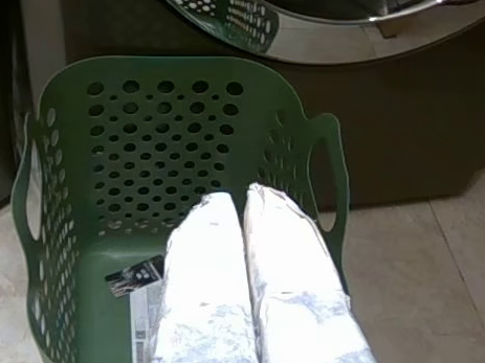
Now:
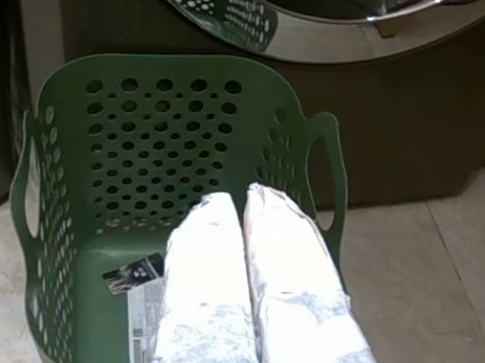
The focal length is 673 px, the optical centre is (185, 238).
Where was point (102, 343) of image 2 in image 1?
[104, 346]
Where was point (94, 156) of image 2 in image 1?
[96, 158]
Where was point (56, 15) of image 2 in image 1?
[57, 17]
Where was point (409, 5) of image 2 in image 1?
[410, 5]
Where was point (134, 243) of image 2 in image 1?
[136, 245]
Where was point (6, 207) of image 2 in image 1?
[8, 210]
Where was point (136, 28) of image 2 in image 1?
[137, 30]
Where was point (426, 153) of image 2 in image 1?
[429, 153]
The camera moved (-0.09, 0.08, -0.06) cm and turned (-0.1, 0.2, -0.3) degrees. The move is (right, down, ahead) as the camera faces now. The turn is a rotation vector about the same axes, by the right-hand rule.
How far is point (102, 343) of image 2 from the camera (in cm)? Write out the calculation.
In image 1: (104, 346)
Lens distortion: small
Without the rotation = (104, 346) rotated by (0.1, -0.2, 0.3) degrees = (101, 344)
Shift in x = 101 - 102 = -1 px, too small to triangulate
Estimated depth: about 87.7 cm
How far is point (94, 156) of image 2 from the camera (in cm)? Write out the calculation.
In image 1: (96, 158)
Lens distortion: small
Without the rotation = (96, 158) rotated by (0.1, -0.2, 0.3) degrees = (94, 156)
Shift in x = 94 - 94 = 0 px, too small to triangulate
Estimated depth: about 83.2 cm
